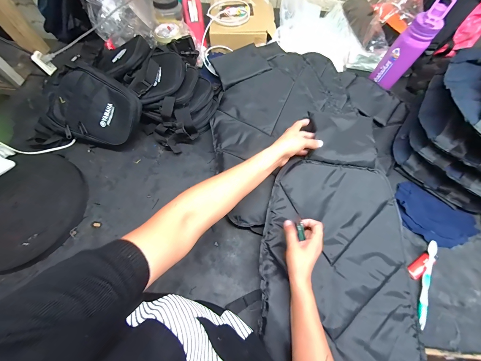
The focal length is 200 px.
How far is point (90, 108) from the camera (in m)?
0.52
